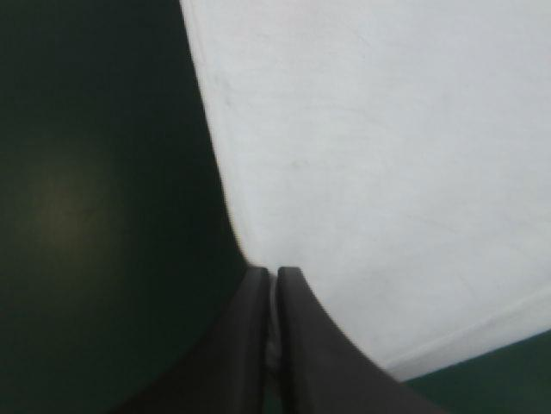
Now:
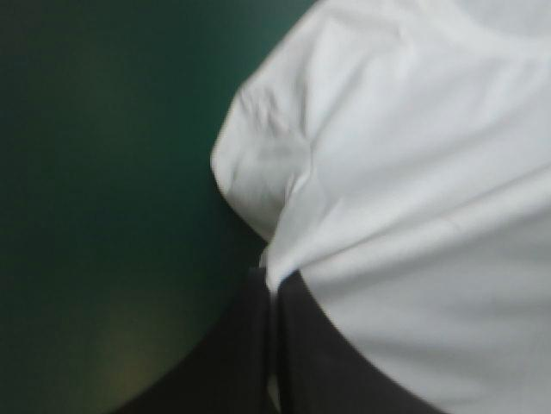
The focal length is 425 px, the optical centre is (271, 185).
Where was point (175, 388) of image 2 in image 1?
on the gripper
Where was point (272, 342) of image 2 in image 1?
on the gripper
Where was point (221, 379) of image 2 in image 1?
on the gripper
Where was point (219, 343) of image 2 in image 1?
on the gripper
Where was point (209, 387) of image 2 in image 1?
on the gripper
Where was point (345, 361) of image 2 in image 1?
on the gripper
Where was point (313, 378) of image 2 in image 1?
on the gripper
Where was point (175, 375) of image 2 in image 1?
on the gripper
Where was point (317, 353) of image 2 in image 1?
on the gripper
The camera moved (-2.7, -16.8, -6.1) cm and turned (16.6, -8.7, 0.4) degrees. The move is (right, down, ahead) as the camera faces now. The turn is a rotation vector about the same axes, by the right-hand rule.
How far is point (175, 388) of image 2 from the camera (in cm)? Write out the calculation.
Match in image 1: it moves with the camera, so can't triangulate
Depth ≈ 6.4 cm
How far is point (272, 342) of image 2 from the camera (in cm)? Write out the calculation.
Match in image 1: it moves with the camera, so can't triangulate
Depth ≈ 10.5 cm
